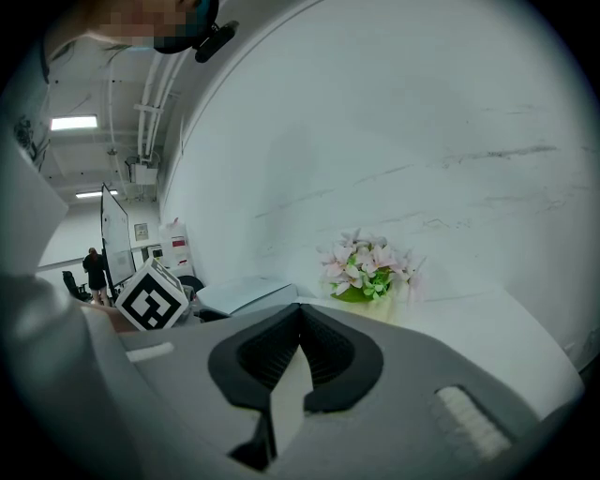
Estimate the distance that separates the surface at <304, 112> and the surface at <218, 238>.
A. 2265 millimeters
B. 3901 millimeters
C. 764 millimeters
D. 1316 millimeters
C.
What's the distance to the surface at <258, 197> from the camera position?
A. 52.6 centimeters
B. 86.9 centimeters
A.
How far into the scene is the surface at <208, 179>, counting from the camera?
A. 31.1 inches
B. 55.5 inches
A.
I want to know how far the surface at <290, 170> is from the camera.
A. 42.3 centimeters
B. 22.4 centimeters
A.
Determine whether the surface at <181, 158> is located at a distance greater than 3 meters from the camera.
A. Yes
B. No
B.
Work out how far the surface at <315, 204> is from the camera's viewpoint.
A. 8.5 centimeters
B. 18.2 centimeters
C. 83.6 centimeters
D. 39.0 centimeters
D.
